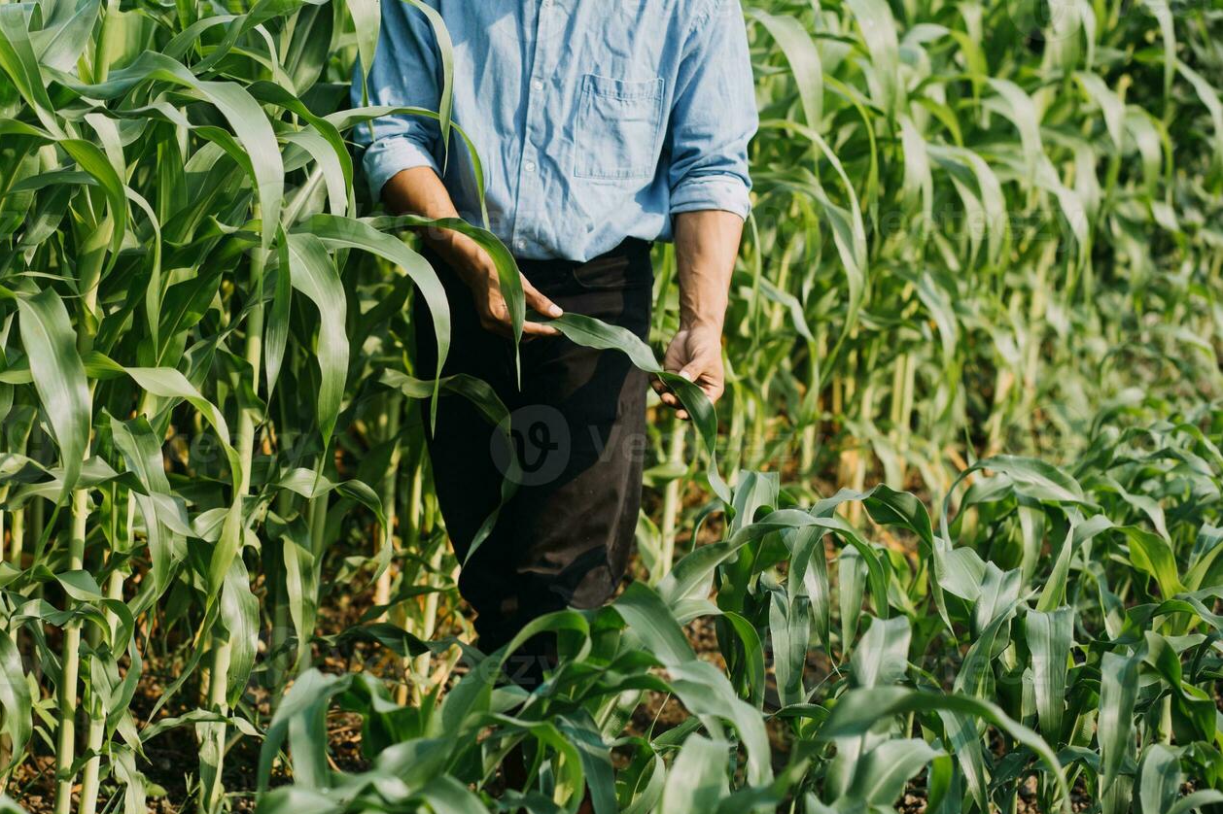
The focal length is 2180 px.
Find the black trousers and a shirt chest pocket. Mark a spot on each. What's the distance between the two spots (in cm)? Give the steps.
Black trousers: pixel (547, 451), depth ≈ 287.3 cm
Shirt chest pocket: pixel (617, 128), depth ≈ 282.8 cm
Gap in the image plane ≈ 42.9 cm
Depth gap = 287.3 - 282.8 = 4.5 cm
Total distance = √(gap in the image plane² + depth gap²) = √(42.9² + 4.5²) = 43.1 cm
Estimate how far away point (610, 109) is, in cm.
282.4
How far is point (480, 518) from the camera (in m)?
2.957
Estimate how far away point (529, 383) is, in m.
2.877
